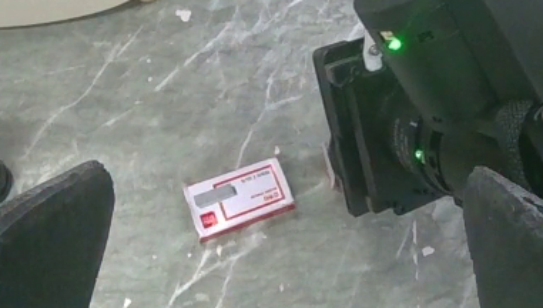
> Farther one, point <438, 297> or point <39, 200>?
point <438, 297>
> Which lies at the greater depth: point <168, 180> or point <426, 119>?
point <168, 180>
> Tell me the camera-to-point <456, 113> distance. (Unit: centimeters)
22.4
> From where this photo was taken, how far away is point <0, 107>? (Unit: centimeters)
45.6
